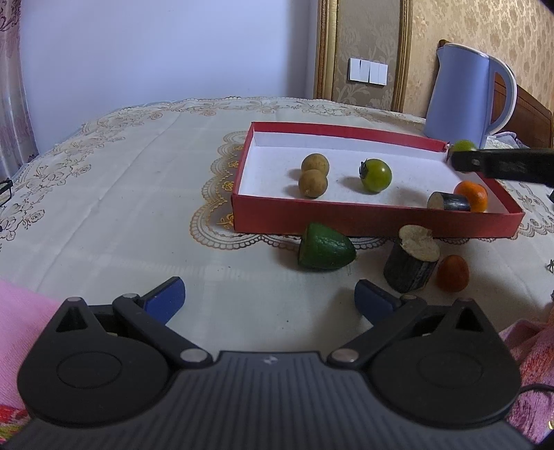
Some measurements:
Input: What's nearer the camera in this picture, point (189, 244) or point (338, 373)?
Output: Point (338, 373).
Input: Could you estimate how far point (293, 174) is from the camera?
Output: 27.1 cm.
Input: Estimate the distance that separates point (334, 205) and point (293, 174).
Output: 10.6 cm.
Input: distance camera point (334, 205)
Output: 17.4 cm.
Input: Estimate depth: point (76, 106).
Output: 73.3 cm.
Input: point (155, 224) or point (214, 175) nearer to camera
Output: Point (155, 224).
